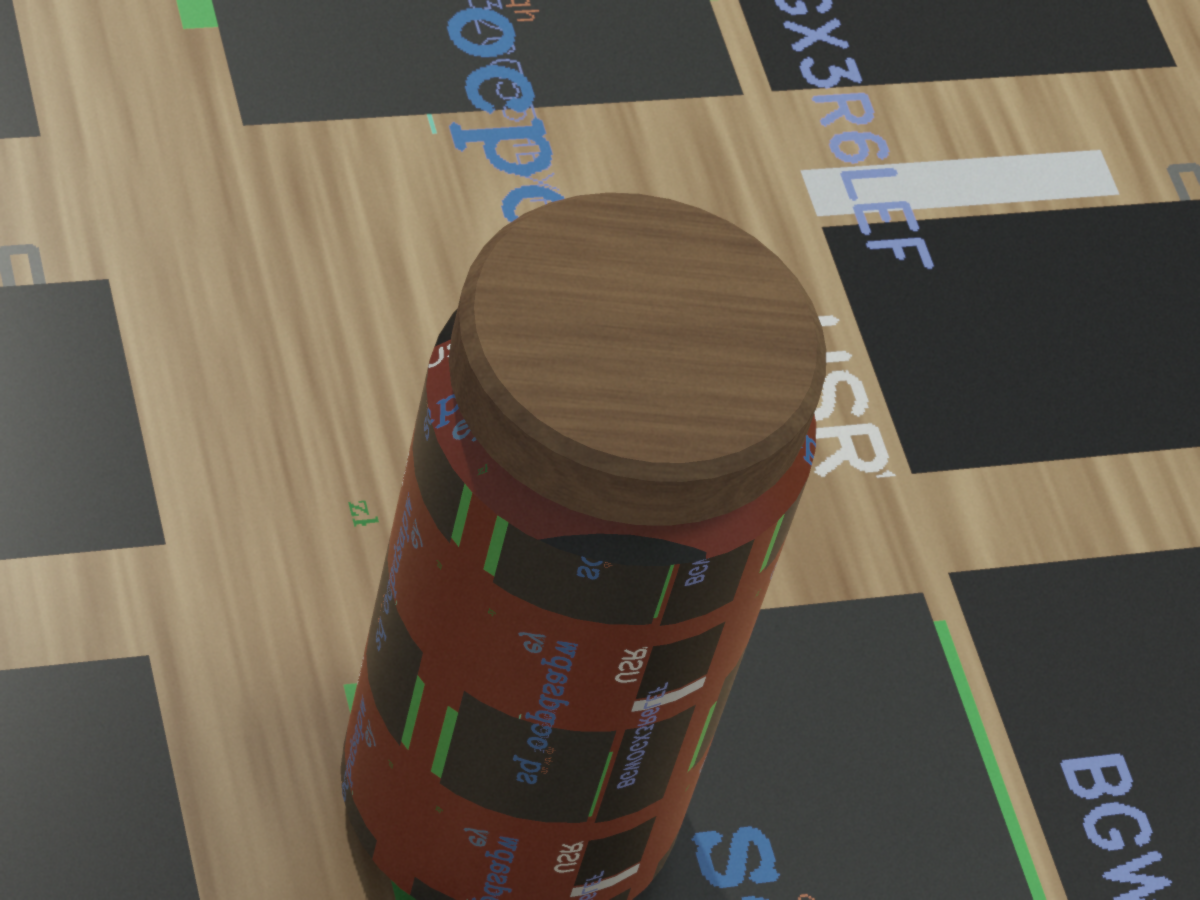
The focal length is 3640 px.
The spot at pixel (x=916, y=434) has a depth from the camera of 735 mm.
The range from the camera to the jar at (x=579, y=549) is 554 mm.
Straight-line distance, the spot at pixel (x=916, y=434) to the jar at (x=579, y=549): 194 mm.
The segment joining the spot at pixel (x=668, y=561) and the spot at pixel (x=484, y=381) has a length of 40 mm.
